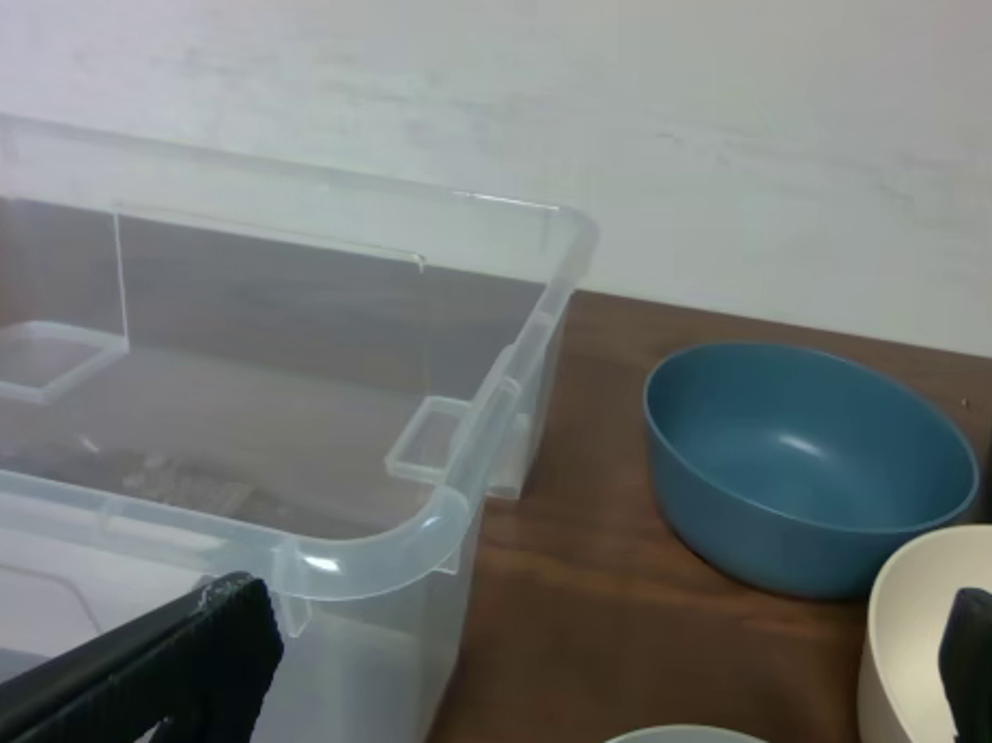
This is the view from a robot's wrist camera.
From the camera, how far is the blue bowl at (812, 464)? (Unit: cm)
41.4 cm
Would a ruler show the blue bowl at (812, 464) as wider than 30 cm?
no
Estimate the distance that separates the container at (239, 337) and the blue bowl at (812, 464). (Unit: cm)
36.1 cm
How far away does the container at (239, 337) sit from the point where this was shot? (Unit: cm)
43.6 cm
